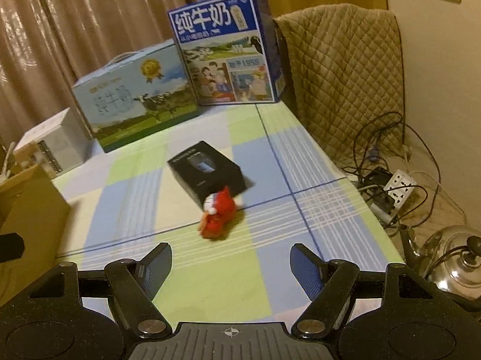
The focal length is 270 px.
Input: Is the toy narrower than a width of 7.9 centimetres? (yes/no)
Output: yes
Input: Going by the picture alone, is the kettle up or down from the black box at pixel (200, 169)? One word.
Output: down
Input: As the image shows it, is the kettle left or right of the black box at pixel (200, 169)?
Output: right
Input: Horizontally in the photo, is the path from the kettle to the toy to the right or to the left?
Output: left
